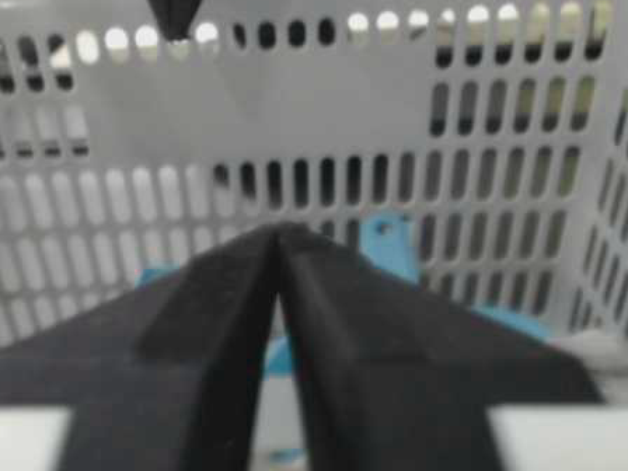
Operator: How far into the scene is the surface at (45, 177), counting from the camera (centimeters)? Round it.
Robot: About 40 centimeters.
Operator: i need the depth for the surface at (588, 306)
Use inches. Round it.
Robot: About 17 inches.
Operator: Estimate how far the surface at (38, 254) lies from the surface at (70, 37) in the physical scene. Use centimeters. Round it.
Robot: About 11 centimeters.
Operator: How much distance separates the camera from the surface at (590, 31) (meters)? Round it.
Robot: About 0.40 meters.
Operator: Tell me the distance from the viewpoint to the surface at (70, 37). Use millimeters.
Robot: About 370 millimeters.
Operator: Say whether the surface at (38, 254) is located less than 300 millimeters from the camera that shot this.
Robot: Nope.
